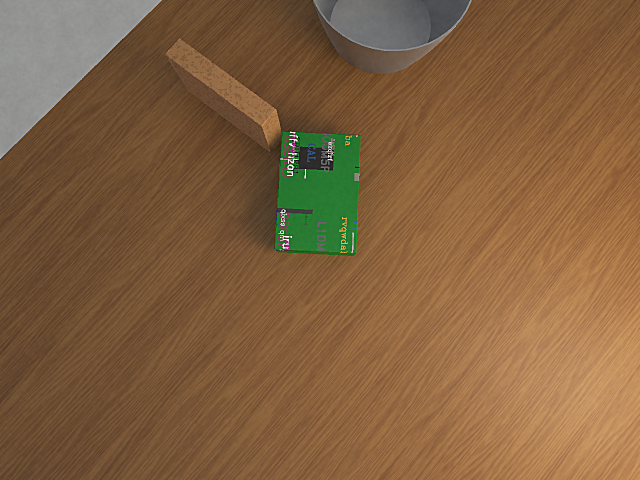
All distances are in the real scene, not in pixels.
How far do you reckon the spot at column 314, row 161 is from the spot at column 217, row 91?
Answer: About 0.122 metres
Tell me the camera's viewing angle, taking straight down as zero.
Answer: About 8°
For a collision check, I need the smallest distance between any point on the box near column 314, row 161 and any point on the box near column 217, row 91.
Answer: About 0.004 metres
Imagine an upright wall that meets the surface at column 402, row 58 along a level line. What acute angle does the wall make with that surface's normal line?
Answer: About 76°
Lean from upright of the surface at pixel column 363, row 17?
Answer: About 90°
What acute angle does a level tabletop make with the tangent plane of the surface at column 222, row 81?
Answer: About 0°
